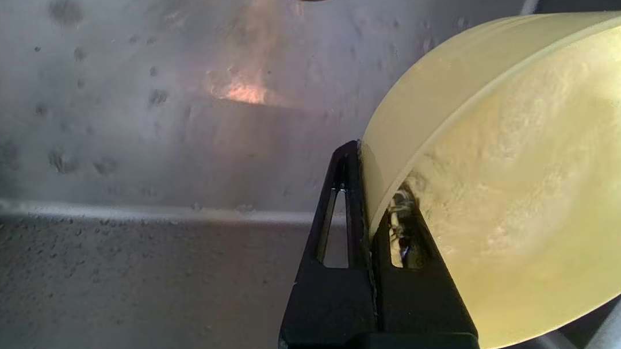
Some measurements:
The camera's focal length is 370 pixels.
the spot at pixel (111, 57) distance to camera: 272 mm.
point-to-point distance the spot at pixel (137, 324)–the spot at pixel (214, 54): 204 mm.
the spot at pixel (261, 131) depth: 337 mm.
distance from camera to the spot at pixel (253, 110): 326 mm.
